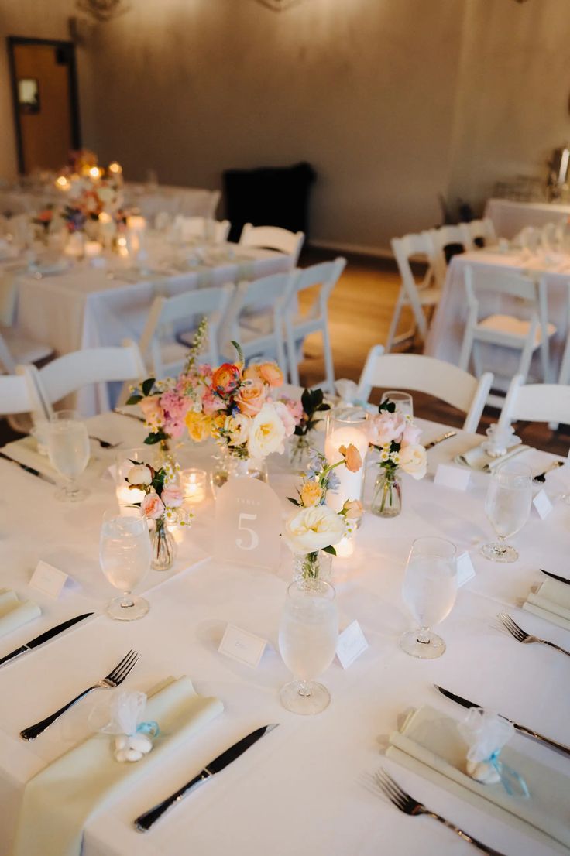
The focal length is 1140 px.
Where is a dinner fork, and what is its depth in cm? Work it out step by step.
Location: (99, 685)
Opposite edges: (23, 737), (138, 657)
Span in pixels = √((138 − 23)² + (737 − 657)²) = 140 px
Physical span ≈ 16.6 cm
Depth = focal length × physical span / span in pixels = 1140 × 16.6 / 140 = 135.2 cm
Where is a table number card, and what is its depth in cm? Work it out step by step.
Location: (248, 523)
Opposite edges: (242, 477), (254, 564)
Span in pixels = √((254 − 242)² + (564 − 477)²) = 88 px
Physical span ≈ 11.9 cm
Depth = focal length × physical span / span in pixels = 1140 × 11.9 / 88 = 154.2 cm
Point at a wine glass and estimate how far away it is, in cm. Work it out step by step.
Location: (307, 645)
Opposite edges: (303, 713), (312, 583)
Span in pixels = √((312 − 303)² + (713 − 583)²) = 130 px
Physical span ≈ 14.4 cm
Depth = focal length × physical span / span in pixels = 1140 × 14.4 / 130 = 126.3 cm
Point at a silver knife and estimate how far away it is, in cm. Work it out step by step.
Location: (201, 778)
Opposite edges: (136, 828), (277, 724)
Span in pixels = √((277 − 136)² + (828 − 724)²) = 175 px
Physical span ≈ 18.6 cm
Depth = focal length × physical span / span in pixels = 1140 × 18.6 / 175 = 121.2 cm
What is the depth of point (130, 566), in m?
1.415
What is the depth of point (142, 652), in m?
1.394
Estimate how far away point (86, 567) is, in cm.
156.6
